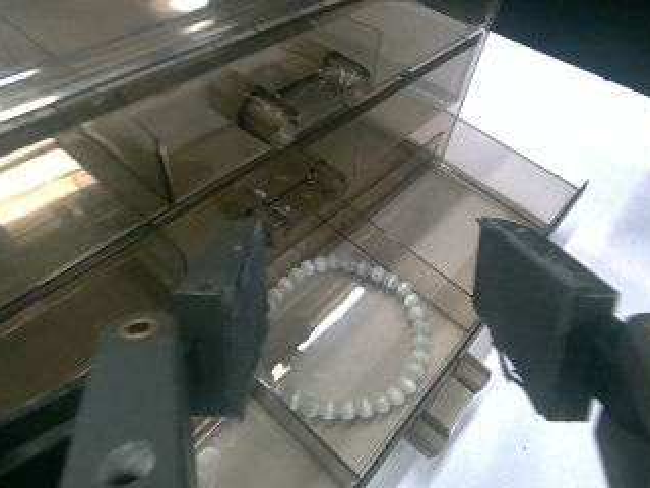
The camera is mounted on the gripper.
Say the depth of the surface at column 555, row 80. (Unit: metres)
0.305
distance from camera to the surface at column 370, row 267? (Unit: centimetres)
17.7
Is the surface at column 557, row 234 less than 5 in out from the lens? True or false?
False
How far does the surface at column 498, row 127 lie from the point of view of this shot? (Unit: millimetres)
262
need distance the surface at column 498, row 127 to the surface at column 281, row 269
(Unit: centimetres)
17.2
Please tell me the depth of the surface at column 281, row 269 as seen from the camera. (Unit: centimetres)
16.9
